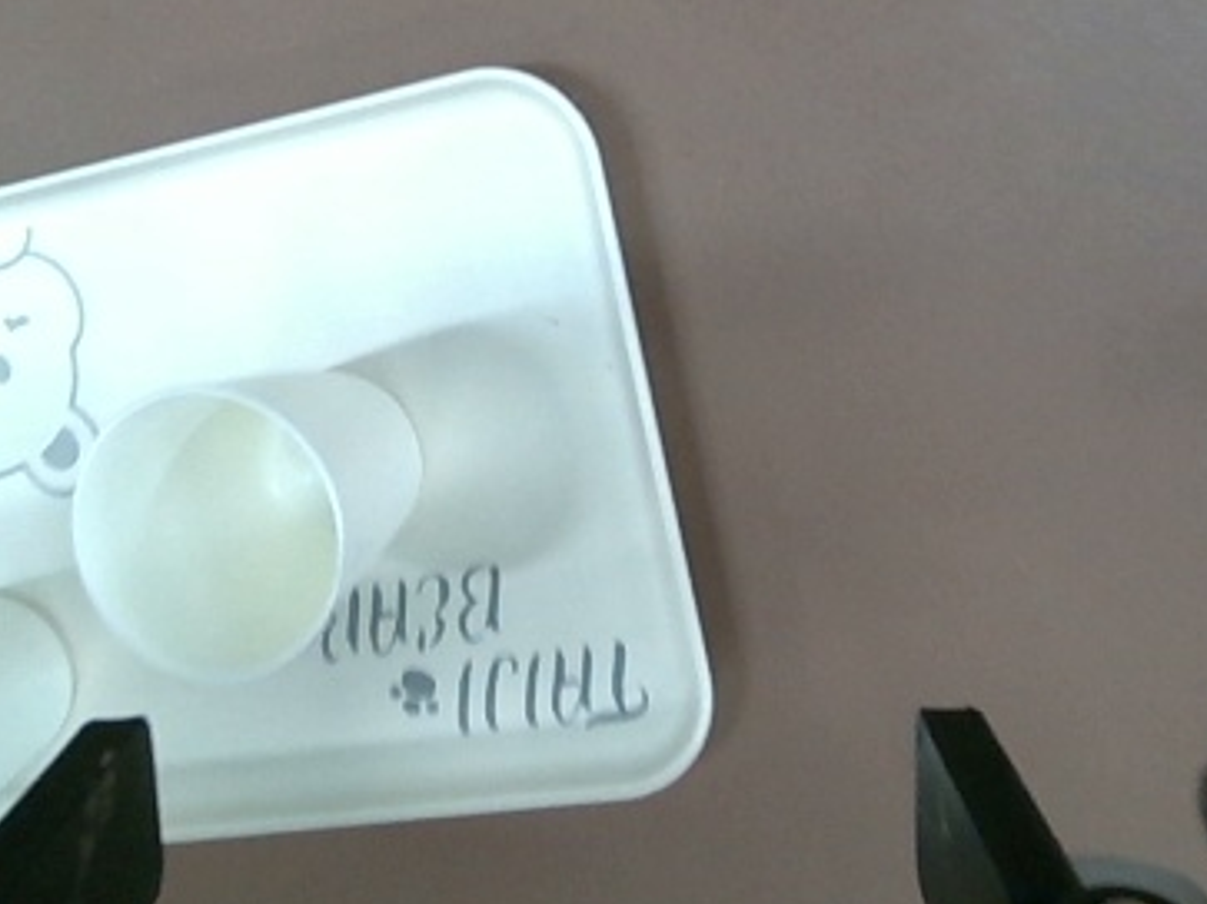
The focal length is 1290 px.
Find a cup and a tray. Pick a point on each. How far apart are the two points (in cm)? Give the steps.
Cup: pixel (237, 500), depth ~ 40.3 cm
Tray: pixel (417, 240), depth ~ 39.2 cm
Gap in the image plane ~ 10.0 cm
Depth gap = 40.3 - 39.2 = 1.1 cm
Straight-line distance = sqrt(gap in the image plane**2 + depth gap**2) = sqrt(10.0**2 + 1.1**2) = 10.1 cm
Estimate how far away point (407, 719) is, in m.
0.408
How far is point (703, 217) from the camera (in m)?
0.374
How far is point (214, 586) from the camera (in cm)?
36.4
